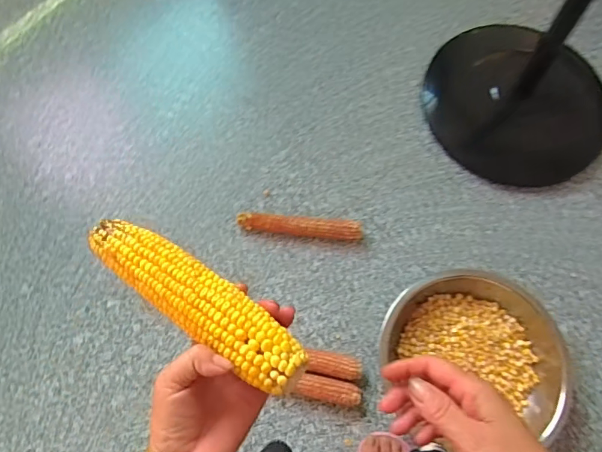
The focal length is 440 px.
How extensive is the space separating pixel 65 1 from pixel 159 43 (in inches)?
10.21

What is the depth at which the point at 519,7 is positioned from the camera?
0.988 metres

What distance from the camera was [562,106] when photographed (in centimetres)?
87.8

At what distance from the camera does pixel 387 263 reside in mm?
788

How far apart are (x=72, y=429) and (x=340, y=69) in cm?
81.4

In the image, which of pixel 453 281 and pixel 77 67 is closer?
pixel 453 281

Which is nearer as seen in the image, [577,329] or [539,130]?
[577,329]

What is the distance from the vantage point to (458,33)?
96.9 cm

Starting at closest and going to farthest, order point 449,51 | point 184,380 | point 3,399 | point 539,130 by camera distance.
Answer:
1. point 184,380
2. point 3,399
3. point 539,130
4. point 449,51

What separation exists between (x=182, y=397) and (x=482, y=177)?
72.8 centimetres

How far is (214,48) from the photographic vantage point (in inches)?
37.50

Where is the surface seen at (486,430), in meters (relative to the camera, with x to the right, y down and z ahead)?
(0.119, 0.131, 0.283)

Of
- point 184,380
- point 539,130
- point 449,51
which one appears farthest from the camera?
point 449,51

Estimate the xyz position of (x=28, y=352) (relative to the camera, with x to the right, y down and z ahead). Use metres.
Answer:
(-0.450, 0.209, 0.731)

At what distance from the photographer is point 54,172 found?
0.850 m

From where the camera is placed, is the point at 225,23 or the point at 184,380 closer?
the point at 184,380

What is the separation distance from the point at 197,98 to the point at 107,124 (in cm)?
18.6

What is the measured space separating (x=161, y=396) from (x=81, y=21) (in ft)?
3.179

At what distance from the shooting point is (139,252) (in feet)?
1.108

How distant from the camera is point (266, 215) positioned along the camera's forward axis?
0.786 metres

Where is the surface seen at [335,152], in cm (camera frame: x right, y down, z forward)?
(6.8, -14.3, 86.6)

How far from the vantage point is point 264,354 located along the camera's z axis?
31.3 centimetres

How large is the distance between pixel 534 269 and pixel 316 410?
455 mm
